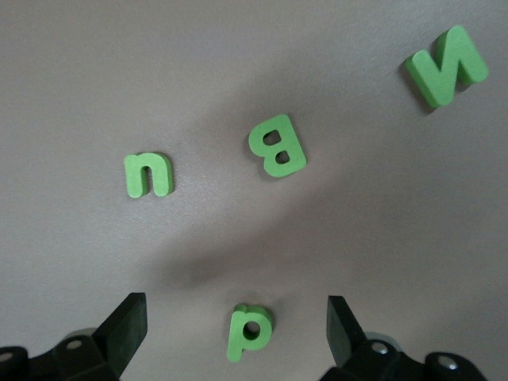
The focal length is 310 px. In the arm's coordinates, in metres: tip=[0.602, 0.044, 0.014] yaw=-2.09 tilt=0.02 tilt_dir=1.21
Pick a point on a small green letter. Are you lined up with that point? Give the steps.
Small green letter: at (279, 123)
Going straight down, the gripper lands at: (239, 296)
Offset right in the picture ~ 0.025 m
Offset up in the picture ~ 0.098 m
Picture right, in the arm's axes = (cos(yaw), sin(yaw)) = (cos(-2.09), sin(-2.09)) = (-0.496, -0.868)
Picture up, in the arm's axes = (-sin(yaw), cos(yaw)) = (0.868, -0.496)
Move = offset right * picture right + offset up * picture up = 0.025 * (-0.496, -0.868) + 0.098 * (0.868, -0.496) = (0.073, -0.070) m
New position = tip + move = (0.602, 0.044) + (0.073, -0.070) = (0.675, -0.026) m
Distance to move = sqrt(0.073**2 + (-0.070)**2) = 0.101 m
Lined up (within 0.02 m)? 0.101 >= 0.02, so no
